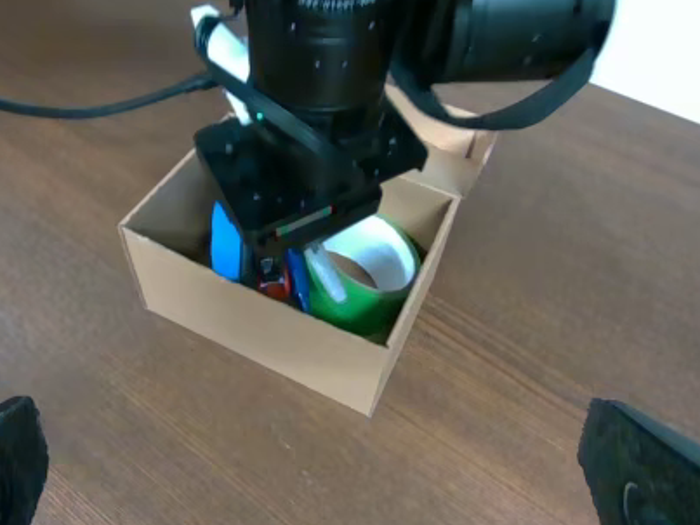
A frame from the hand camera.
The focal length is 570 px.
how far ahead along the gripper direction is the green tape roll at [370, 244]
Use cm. 32.6 cm.
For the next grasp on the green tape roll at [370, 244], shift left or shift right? Right.
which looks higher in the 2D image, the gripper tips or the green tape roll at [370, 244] The green tape roll at [370, 244].
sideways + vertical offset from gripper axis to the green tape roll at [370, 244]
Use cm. 3.9 cm right, 13.2 cm down.
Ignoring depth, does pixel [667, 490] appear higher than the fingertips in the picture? No.
